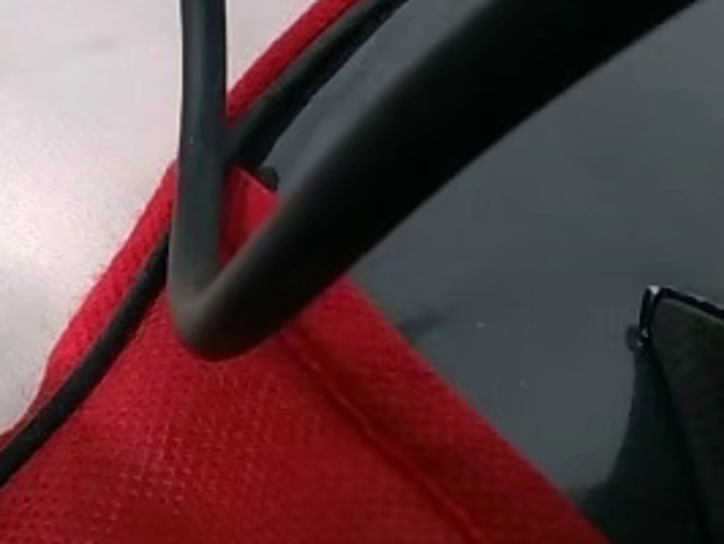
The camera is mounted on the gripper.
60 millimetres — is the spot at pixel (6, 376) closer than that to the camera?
no
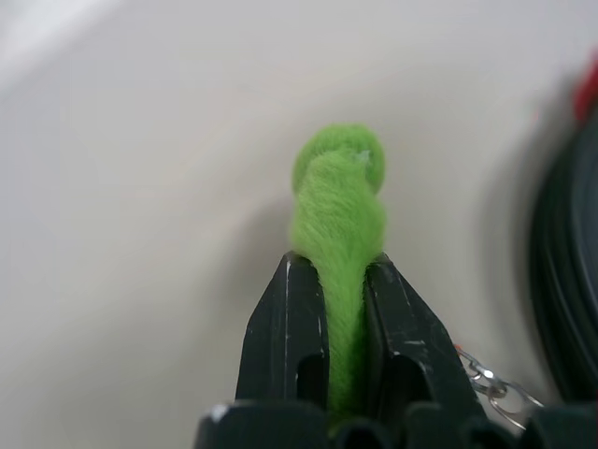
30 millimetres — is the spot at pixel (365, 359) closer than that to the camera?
no
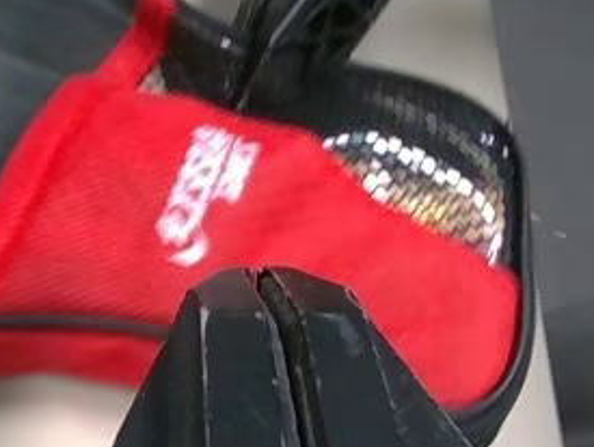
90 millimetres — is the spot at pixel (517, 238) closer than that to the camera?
no
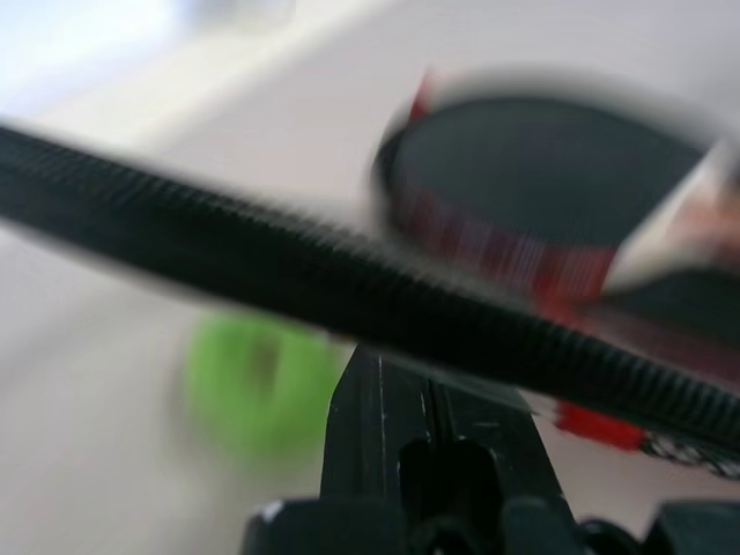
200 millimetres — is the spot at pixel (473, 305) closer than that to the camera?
yes
